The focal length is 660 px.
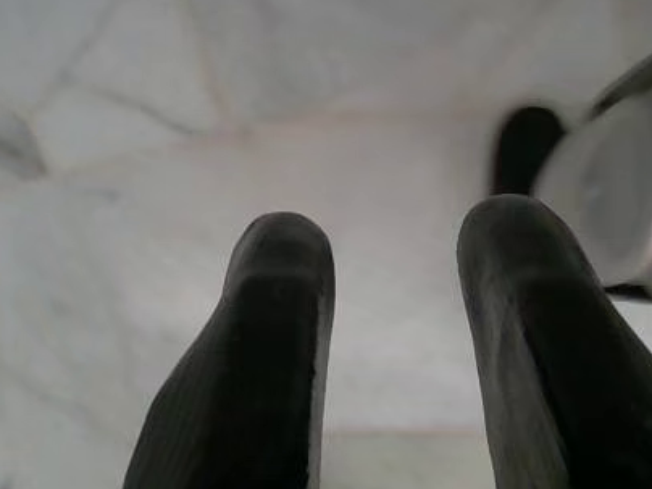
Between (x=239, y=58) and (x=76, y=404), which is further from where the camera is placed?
(x=76, y=404)

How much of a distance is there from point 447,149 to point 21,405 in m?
0.539

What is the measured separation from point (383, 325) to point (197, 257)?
0.649 ft

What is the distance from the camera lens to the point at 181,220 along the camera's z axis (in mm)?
664

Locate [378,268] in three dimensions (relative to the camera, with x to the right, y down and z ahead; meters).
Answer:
(0.051, 0.023, 0.638)

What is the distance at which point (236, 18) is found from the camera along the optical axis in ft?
2.002

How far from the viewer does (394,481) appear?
2.228 feet

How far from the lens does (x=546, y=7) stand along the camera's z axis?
0.561 metres

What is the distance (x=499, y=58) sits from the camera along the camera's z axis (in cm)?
57.7

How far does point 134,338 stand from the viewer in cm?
70.2

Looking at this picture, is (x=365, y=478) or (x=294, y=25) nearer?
(x=294, y=25)

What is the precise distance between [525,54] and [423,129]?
0.112m

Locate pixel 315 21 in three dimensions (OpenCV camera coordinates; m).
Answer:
(-0.010, -0.206, 0.598)

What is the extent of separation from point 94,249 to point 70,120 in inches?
5.24

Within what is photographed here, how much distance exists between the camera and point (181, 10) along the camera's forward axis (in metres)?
0.618

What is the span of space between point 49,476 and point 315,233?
0.773 meters

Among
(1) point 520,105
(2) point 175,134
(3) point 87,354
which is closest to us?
(1) point 520,105

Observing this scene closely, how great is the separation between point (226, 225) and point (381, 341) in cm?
19.1

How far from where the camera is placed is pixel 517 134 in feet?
1.922

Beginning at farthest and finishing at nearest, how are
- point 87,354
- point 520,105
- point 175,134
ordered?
1. point 87,354
2. point 175,134
3. point 520,105

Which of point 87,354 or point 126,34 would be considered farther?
point 87,354

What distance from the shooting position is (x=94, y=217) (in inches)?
26.77

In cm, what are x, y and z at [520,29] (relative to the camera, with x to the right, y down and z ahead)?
(17.3, -19.1, 56.9)
